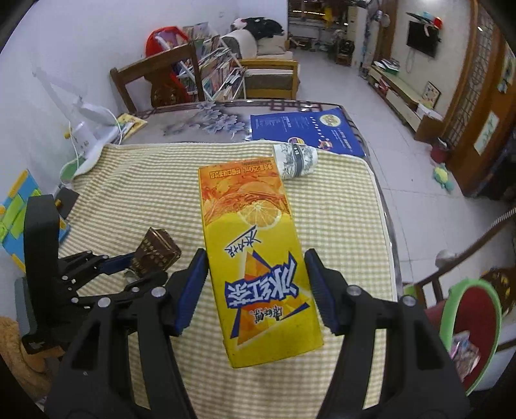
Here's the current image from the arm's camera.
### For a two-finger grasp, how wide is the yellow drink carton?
2.2 inches

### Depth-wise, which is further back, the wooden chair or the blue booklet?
the wooden chair

